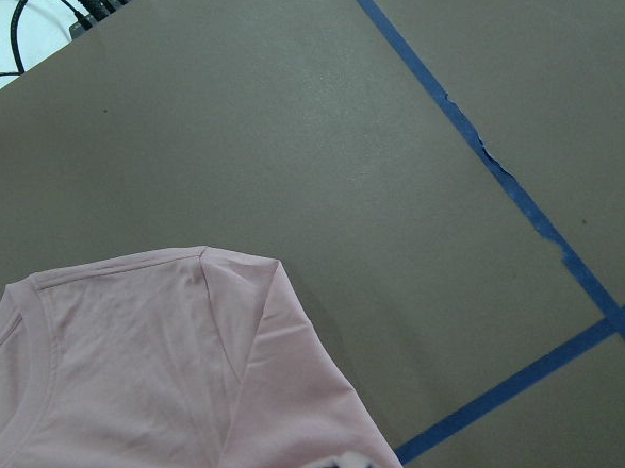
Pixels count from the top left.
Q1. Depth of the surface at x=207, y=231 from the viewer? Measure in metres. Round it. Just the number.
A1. 0.35

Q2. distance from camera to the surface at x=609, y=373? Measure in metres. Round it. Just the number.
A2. 0.29

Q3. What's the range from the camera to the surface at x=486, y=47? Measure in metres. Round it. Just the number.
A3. 0.35

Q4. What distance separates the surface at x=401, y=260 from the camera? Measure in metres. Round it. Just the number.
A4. 0.32

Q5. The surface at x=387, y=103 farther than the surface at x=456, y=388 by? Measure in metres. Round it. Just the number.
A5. 0.05

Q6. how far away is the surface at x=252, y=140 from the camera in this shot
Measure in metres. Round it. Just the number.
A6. 0.36

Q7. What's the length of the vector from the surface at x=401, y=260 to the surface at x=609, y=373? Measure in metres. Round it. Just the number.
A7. 0.14

